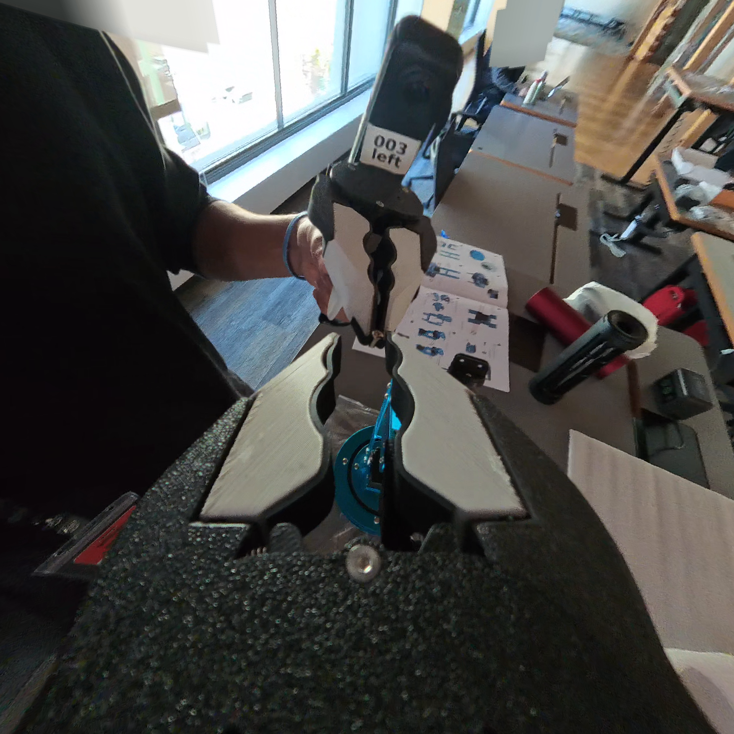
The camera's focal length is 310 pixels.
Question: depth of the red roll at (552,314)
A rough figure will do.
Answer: approx. 610 millimetres

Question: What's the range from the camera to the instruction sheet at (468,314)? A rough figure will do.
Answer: approx. 625 millimetres

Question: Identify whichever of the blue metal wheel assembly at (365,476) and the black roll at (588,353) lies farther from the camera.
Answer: the black roll

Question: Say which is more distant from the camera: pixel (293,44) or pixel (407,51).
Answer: pixel (293,44)

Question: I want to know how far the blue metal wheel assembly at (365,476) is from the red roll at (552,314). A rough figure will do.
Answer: approx. 506 millimetres

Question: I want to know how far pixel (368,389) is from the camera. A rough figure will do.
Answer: approx. 499 millimetres

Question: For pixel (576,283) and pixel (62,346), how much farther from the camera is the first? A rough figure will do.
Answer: approx. 1090 millimetres

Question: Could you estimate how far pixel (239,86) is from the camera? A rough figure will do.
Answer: approx. 2069 millimetres

